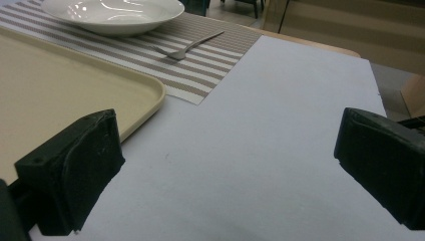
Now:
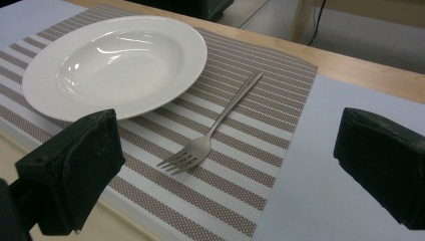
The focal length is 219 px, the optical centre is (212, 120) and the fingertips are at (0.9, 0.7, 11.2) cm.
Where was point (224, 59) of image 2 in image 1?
[194, 23]
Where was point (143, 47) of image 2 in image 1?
[138, 9]
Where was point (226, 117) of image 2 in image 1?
[196, 45]
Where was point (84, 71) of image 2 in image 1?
[89, 15]
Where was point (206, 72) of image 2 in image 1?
[181, 27]
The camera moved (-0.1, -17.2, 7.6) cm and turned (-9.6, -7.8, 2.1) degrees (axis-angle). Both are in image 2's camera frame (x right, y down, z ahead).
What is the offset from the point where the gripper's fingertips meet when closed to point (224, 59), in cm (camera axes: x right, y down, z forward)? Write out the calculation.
Same point in image 1: (194, 23)
Lens distortion: small
With the camera's turn undone = (194, 23) rotated by (9.6, 7.8, -2.1) degrees = (219, -24)
Shift in y = -24 - 59 = -83 px
Pixels from centre = -24 - 120 = -144 px
Depth = (focal length * move down - pixels from centre * move ahead) / shift = (219 * (-17.2) - (-144) * 7.6) / (-83) = (-3766.8 - (-1094.4)) / (-83) = -2672.4 / (-83) = 32.2 cm
Right of the camera = (x - centre x) * depth / focal length = (224 - 212) * 32.2 / 219 = 1.8 cm
Down from the camera = (y - centre y) * depth / focal length = (59 - 120) * 32.2 / 219 = -9.0 cm
Offset = (right, down, depth) - fingertips = (1.8, -9.0, 32.2) - (0.9, 0.7, 11.2) = (0.9, -9.7, 21.0) cm
Between the fingers? no
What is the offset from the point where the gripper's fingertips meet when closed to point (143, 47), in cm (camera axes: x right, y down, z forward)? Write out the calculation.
Same point in image 1: (138, 9)
Lens distortion: small
With the camera's turn undone = (138, 9) rotated by (9.6, 7.8, -2.1) degrees = (159, -34)
Shift in y = -34 - 47 = -81 px
Pixels from centre = -34 - 120 = -154 px
Depth = (focal length * move down - pixels from centre * move ahead) / shift = (219 * (-17.2) - (-154) * 7.6) / (-81) = (-3766.8 - (-1170.4)) / (-81) = -2596.4 / (-81) = 32.1 cm
Right of the camera = (x - centre x) * depth / focal length = (143 - 212) * 32.1 / 219 = -10.1 cm
Down from the camera = (y - centre y) * depth / focal length = (47 - 120) * 32.1 / 219 = -10.7 cm
Offset = (right, down, depth) - fingertips = (-10.1, -10.7, 32.1) - (0.9, 0.7, 11.2) = (-11.0, -11.4, 20.9) cm
Between the fingers? no
